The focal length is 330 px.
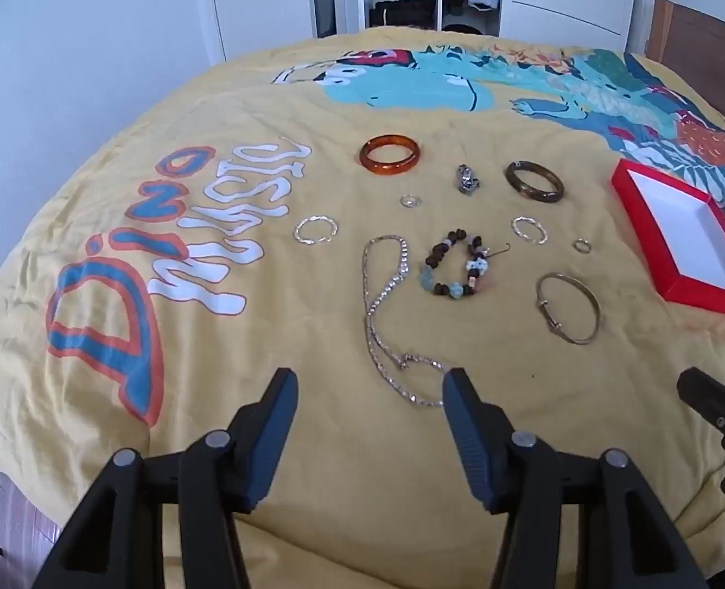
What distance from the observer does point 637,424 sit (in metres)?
0.166

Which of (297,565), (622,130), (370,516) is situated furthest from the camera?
(622,130)

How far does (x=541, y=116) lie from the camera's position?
454 mm

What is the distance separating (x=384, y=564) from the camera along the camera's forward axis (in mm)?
138

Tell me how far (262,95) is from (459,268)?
0.534 m

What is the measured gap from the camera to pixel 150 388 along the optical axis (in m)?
0.198

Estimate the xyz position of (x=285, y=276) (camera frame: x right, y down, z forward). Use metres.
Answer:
(-0.062, -0.014, 0.261)

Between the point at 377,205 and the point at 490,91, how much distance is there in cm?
43.5

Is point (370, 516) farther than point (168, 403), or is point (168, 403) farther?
point (168, 403)

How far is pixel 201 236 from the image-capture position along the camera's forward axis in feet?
0.947

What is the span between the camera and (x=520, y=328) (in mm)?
226

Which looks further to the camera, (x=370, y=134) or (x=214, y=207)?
(x=370, y=134)

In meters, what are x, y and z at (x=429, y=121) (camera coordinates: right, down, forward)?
(0.095, -0.248, 0.427)

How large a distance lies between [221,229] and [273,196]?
68 millimetres

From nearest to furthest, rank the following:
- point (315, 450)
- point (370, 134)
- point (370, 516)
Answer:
point (370, 516) < point (315, 450) < point (370, 134)

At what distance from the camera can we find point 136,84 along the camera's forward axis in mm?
1230

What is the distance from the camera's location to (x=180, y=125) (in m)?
0.508

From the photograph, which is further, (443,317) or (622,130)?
(622,130)

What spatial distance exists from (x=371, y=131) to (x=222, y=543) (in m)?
0.463

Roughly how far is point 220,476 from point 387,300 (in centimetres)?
19.2

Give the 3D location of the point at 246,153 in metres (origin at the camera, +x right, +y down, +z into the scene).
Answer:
(-0.155, -0.186, 0.396)

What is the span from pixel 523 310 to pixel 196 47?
2.483 meters

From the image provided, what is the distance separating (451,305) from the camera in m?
0.241
